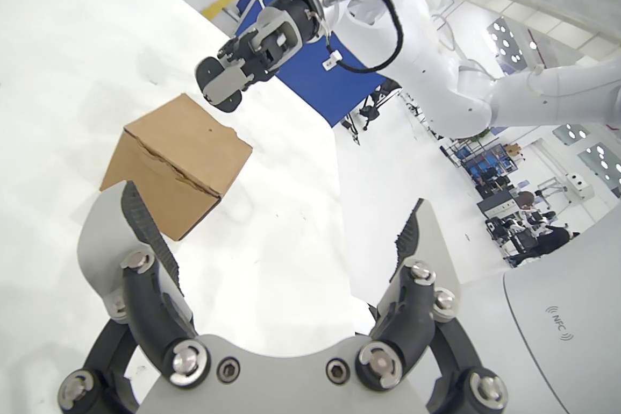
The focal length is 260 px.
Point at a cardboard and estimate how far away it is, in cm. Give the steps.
Position in the image: (182, 160)
Edge pixels: (124, 129), (222, 197)
Size in the image = √((222 - 124)² + (197 - 129)²) = 119 px
Real size ≈ 8.1 cm
Distance = focal length × real size / size in the image = 260 × 8.1 / 119 = 17.7 cm
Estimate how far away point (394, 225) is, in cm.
238.6
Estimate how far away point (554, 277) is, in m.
0.291
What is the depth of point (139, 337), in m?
0.063
